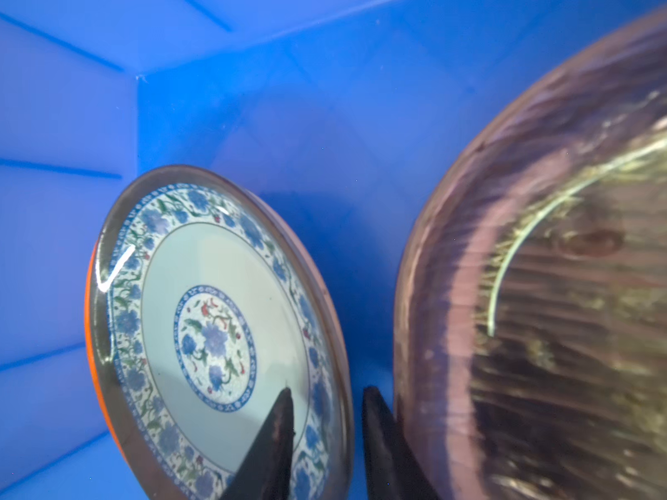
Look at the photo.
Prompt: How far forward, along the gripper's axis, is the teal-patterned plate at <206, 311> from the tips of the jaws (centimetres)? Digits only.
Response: 3.9

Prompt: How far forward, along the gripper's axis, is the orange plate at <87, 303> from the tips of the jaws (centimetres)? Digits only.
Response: 5.6

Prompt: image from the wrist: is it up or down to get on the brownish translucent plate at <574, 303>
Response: up

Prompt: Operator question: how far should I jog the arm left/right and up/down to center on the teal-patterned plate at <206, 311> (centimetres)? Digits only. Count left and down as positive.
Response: 5.5, -0.5

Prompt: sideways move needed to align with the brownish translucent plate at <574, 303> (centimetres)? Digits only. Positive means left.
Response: -6.1

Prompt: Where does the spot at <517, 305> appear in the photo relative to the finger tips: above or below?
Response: above

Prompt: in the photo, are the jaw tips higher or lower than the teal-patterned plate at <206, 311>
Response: lower

